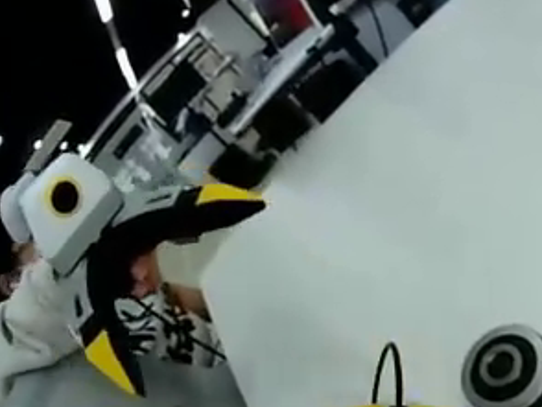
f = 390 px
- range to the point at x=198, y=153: 3763 mm
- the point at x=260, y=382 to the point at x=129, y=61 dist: 5138 mm
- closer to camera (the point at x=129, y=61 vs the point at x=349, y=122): the point at x=349, y=122
